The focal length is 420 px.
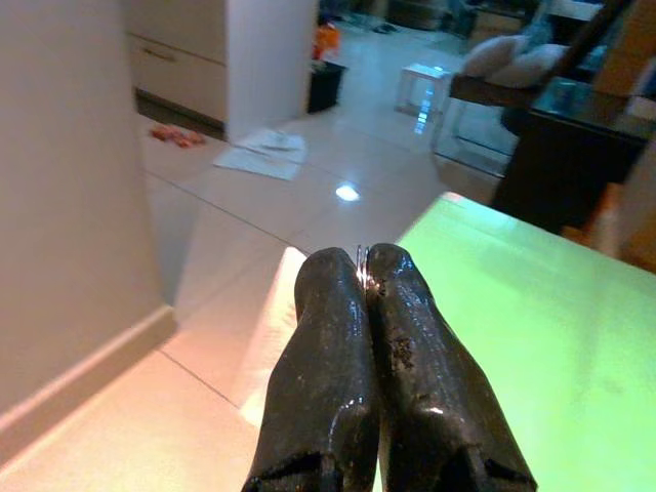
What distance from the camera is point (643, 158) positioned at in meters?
0.83

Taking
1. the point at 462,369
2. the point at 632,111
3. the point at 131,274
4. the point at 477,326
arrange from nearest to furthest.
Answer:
1. the point at 462,369
2. the point at 477,326
3. the point at 131,274
4. the point at 632,111

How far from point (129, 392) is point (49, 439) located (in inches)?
5.98

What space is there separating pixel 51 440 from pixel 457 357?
0.98 m

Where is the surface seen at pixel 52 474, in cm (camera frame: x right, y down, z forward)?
(-50.0, 41.6, 75.1)

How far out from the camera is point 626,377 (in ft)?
1.17

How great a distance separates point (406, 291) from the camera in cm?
7.5

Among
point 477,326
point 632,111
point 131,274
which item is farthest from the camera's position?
point 632,111

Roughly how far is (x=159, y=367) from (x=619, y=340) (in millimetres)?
853

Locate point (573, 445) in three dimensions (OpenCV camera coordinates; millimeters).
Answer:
(175, 144, 295)

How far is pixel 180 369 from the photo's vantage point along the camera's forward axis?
0.91 metres

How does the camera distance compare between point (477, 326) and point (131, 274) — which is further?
point (131, 274)

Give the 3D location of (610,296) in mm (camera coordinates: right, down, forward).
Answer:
(305, 57, 446)

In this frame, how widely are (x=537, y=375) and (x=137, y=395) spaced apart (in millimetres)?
805

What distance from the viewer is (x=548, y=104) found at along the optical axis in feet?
3.30

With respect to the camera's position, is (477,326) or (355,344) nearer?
(355,344)

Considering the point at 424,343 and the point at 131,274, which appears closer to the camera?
the point at 424,343

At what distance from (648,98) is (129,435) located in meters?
1.38

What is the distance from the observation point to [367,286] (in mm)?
83

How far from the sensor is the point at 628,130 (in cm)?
90.6

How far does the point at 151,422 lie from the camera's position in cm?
82.6

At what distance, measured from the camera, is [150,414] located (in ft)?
2.75

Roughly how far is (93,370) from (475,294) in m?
0.77
